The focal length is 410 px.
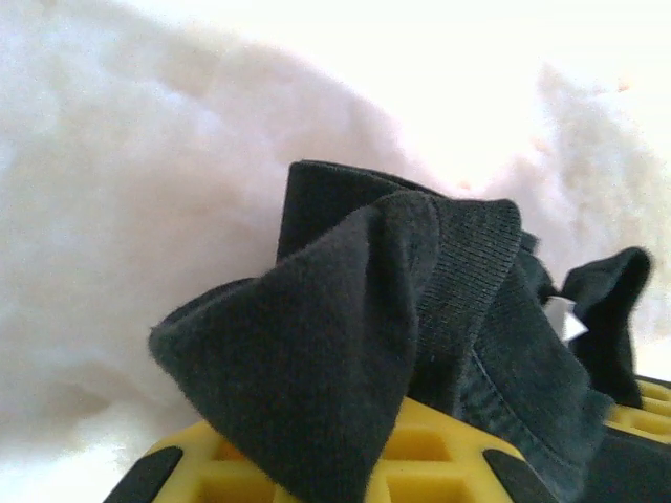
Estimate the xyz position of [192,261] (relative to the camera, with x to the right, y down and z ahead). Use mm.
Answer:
(-35, 2, 106)

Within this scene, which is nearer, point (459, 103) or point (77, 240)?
point (77, 240)

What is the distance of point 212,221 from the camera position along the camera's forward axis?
4.24 inches

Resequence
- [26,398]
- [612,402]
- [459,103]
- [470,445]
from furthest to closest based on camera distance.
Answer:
1. [459,103]
2. [612,402]
3. [26,398]
4. [470,445]

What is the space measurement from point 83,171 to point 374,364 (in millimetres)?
76

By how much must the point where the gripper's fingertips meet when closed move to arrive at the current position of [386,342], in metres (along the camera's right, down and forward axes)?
(0.008, -0.021, -0.029)

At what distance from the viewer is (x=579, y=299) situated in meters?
0.131

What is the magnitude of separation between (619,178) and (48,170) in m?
0.285

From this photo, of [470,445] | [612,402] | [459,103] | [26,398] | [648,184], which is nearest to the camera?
[470,445]

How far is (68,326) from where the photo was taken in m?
0.091

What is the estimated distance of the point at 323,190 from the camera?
0.093 meters

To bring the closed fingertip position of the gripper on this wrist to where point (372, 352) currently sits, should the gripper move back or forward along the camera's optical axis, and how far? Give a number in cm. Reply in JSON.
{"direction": "back", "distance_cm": 3.1}

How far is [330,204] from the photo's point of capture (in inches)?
3.64

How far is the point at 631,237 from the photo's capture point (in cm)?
26.4

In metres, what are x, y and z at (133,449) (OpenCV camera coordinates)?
(-0.048, 0.048, 0.100)

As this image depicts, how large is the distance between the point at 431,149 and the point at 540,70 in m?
0.085

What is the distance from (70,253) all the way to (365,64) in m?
0.101

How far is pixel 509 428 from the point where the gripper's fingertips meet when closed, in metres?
0.042

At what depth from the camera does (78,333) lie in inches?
3.63

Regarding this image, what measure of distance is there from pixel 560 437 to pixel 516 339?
32mm

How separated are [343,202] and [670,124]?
0.316 meters

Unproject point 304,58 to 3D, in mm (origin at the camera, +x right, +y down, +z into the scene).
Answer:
(-7, -57, 120)

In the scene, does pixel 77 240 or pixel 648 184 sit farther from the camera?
pixel 648 184

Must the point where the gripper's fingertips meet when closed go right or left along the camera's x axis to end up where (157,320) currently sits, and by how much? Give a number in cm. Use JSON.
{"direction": "left", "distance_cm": 4.3}

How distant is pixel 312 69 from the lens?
0.122 meters

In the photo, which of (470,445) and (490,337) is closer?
(470,445)

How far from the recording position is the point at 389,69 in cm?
13.8
